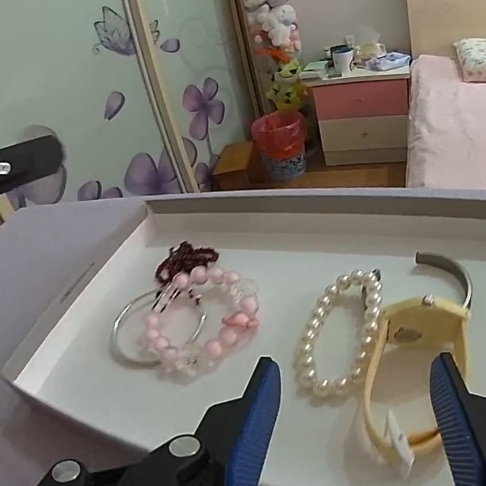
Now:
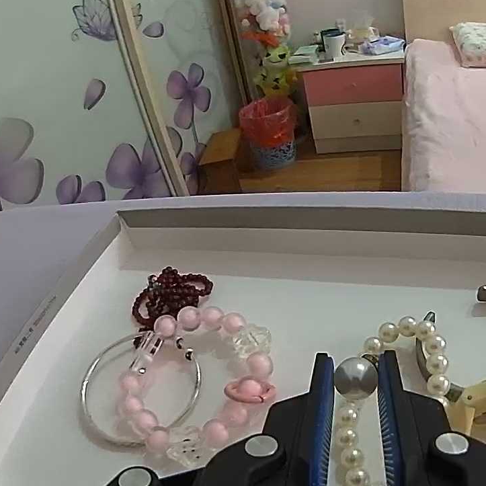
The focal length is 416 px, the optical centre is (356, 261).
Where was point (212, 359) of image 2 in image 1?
[215, 305]
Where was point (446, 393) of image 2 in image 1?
[376, 319]
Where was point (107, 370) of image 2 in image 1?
[134, 315]
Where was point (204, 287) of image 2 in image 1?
[212, 256]
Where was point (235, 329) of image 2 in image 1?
[233, 282]
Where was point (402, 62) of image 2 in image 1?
[408, 77]
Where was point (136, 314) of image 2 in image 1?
[159, 277]
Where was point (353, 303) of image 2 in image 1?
[322, 266]
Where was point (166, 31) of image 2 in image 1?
[182, 46]
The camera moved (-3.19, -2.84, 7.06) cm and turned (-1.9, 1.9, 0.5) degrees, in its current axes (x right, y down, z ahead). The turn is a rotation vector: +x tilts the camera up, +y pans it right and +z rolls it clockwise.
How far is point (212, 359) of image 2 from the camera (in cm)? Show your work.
Match in image 1: (215, 305)
Lens distortion: too large to triangulate
Estimated depth ≈ 20.1 cm
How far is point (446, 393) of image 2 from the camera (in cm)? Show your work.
Match in image 1: (376, 319)
Lens distortion: too large to triangulate
Estimated depth ≈ 16.3 cm
